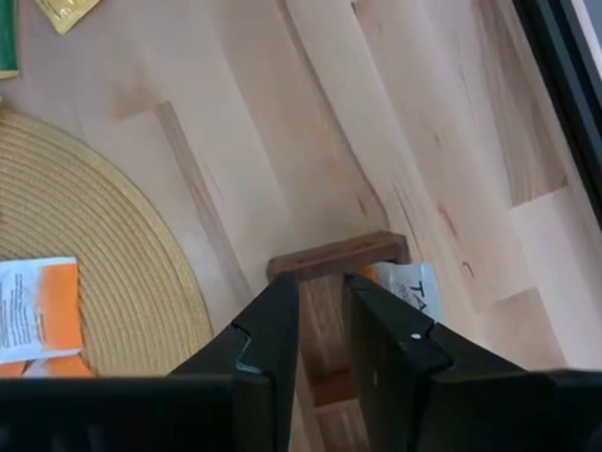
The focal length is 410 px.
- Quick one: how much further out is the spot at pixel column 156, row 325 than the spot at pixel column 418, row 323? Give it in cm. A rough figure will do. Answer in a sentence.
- The additional distance from the camera to the spot at pixel column 156, row 325, beyond the spot at pixel column 418, row 323, is 19 cm.
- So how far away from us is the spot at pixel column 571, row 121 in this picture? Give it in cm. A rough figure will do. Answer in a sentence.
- The spot at pixel column 571, row 121 sits 26 cm from the camera.
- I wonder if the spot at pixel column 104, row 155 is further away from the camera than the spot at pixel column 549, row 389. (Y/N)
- Y
